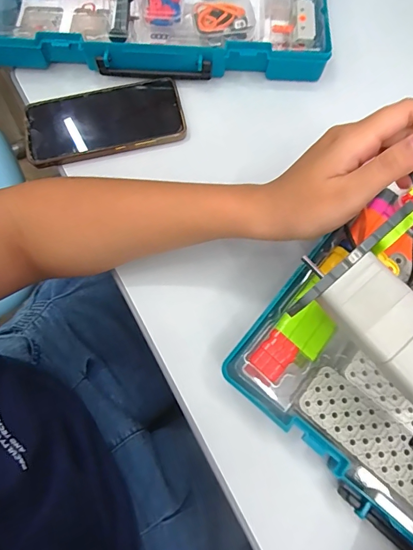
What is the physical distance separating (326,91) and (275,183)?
8.17 inches

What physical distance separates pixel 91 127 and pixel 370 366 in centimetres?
33.7

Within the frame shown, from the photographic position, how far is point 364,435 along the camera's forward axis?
30.1cm

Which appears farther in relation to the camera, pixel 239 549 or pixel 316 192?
pixel 239 549

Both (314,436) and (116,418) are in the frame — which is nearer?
(314,436)

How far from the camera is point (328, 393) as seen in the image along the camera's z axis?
30.7 centimetres

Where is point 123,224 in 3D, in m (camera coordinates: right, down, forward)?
(-0.064, -0.040, 0.310)

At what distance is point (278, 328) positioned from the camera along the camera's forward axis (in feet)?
1.055

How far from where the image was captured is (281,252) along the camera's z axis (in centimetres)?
36.9

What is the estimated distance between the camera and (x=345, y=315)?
0.796 feet

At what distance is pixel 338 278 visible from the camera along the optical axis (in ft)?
0.803

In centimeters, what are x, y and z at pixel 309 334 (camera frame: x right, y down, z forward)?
(7.9, 4.4, 31.8)

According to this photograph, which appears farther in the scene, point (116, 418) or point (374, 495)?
point (116, 418)

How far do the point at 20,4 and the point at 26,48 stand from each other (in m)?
0.093

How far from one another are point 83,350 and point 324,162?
0.354 meters

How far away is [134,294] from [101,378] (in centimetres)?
16.5

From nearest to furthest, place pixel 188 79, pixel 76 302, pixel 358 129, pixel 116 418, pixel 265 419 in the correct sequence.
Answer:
pixel 358 129
pixel 265 419
pixel 188 79
pixel 116 418
pixel 76 302

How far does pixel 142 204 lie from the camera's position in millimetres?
308

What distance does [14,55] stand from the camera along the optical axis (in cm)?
39.6

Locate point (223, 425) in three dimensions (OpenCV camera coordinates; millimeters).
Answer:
(14, 121, 347)

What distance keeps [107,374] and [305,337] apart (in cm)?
26.4

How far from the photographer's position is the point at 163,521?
447mm

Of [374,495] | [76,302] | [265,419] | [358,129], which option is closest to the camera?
[358,129]
